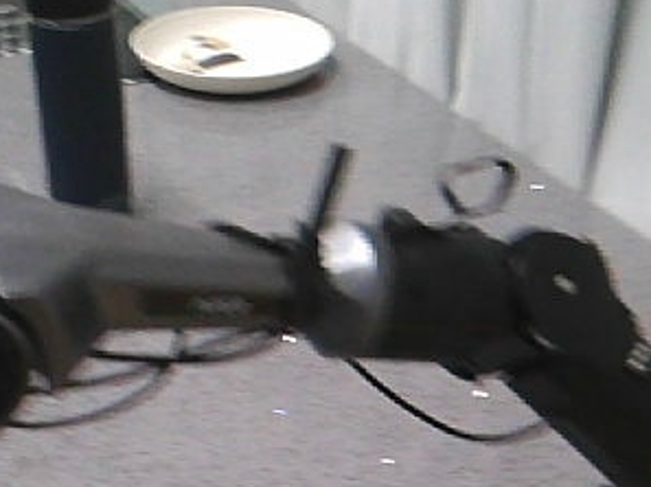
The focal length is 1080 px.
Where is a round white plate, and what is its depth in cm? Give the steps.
Location: (209, 47)
Endpoints: (132, 50), (332, 50)
Apparent size = 332 - 132 = 200 px
Real size ≈ 22.1 cm
Depth = focal length * real size / apparent size = 1080 * 22.1 / 200 = 119.3 cm
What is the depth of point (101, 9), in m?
0.806
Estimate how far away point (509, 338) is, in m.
0.442
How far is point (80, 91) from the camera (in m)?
0.829
